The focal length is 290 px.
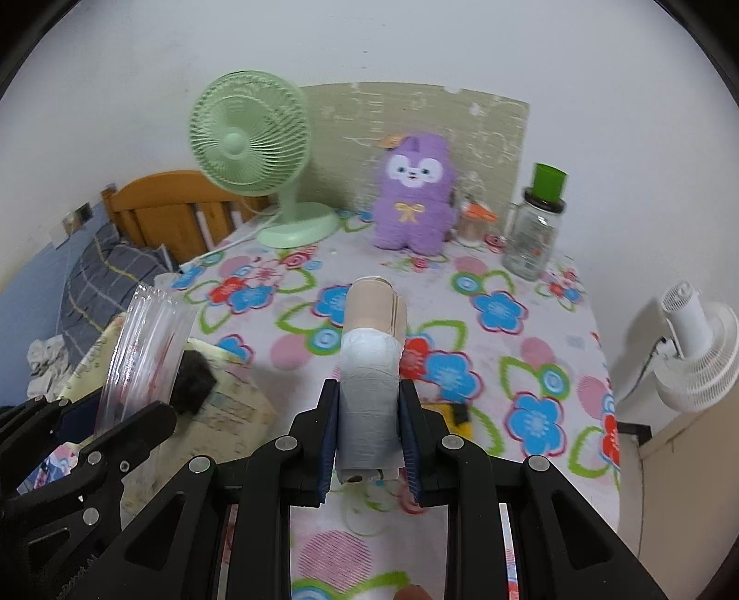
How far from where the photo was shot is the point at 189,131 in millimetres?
331

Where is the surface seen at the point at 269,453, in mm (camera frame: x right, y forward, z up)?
(-29, 70, -44)

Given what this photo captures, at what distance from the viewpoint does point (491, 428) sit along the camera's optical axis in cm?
24.3

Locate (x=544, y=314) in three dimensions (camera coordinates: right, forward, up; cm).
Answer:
(25.7, 36.3, -1.8)

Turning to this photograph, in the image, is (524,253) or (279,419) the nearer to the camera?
(279,419)

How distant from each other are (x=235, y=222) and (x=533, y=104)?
0.775 m

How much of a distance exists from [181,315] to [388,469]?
0.380 feet

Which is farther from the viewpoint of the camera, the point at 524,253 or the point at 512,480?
the point at 524,253

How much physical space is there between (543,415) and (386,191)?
397 millimetres

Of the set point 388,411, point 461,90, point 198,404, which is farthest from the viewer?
point 461,90

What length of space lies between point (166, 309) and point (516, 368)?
33.4 centimetres

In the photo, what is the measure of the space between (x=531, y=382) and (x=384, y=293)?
0.247 m

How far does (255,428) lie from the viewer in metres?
0.219

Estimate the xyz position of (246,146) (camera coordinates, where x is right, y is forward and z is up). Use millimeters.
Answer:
(-172, 335, 219)

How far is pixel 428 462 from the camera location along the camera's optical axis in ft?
0.230

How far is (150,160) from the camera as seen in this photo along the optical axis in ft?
2.157

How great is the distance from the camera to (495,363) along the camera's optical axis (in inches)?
11.93

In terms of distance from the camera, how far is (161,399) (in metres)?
0.104

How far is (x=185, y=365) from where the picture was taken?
0.619 ft

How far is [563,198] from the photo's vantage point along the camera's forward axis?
0.435 m

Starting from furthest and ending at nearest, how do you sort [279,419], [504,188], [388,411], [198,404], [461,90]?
[504,188], [461,90], [279,419], [198,404], [388,411]

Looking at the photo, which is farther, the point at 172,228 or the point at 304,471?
the point at 172,228

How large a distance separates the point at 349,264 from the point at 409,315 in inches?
5.58
